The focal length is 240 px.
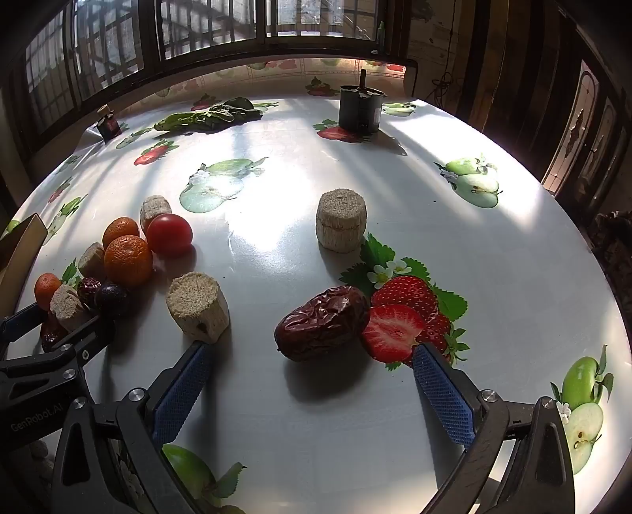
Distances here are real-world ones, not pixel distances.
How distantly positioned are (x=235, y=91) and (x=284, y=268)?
52.7 cm

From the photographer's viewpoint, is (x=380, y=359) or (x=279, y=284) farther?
(x=279, y=284)

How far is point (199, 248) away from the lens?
0.503 ft

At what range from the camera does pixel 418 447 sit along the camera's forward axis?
8.3 centimetres

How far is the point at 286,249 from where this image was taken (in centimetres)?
15.3

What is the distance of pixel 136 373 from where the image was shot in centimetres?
10.0

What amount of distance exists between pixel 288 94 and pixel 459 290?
0.51 meters

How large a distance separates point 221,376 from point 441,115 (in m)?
0.45

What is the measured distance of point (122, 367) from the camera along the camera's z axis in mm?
101

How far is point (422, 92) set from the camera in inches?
36.60

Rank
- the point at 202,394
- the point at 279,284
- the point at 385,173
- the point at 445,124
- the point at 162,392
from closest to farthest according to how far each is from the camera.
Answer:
the point at 162,392 → the point at 202,394 → the point at 279,284 → the point at 385,173 → the point at 445,124

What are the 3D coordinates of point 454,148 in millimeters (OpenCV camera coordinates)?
(186, -163, 246)

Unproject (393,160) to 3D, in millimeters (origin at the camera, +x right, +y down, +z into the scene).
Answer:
(88, -123, 234)

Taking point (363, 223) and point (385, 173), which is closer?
point (363, 223)

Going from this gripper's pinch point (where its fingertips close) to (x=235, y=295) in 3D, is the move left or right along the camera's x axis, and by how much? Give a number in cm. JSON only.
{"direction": "left", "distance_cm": 4.4}

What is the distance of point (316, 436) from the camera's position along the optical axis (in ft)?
0.29

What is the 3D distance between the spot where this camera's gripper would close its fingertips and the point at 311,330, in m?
0.04

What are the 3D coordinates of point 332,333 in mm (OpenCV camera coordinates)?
(8, 25, 96)

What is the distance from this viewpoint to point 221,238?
159 millimetres

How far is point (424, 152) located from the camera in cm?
25.7

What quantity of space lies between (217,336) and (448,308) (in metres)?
0.13

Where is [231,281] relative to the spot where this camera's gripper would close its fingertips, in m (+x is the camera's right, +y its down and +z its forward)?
(-0.049, -0.032, 0.009)

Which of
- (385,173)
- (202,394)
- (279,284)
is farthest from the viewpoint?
(385,173)

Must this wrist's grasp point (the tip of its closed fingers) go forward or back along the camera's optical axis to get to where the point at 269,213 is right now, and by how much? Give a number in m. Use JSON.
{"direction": "forward", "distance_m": 0.045}

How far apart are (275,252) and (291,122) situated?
251mm

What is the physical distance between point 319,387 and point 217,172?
0.693ft
